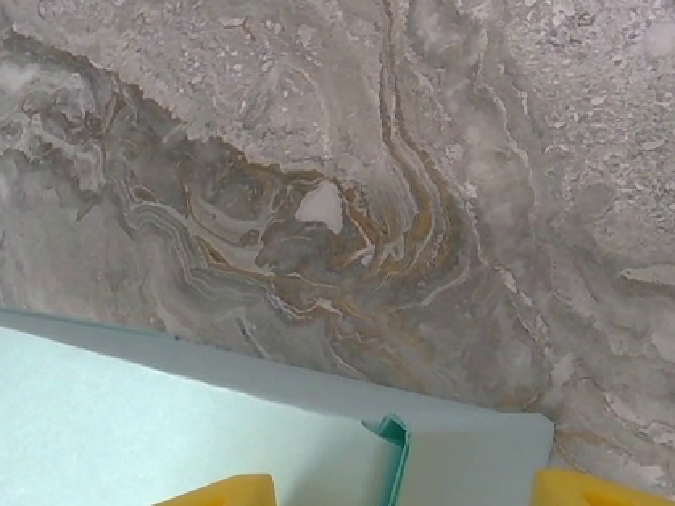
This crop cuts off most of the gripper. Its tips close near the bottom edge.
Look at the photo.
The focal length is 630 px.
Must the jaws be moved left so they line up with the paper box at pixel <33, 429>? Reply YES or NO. YES
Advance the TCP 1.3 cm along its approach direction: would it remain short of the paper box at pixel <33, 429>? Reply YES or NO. YES
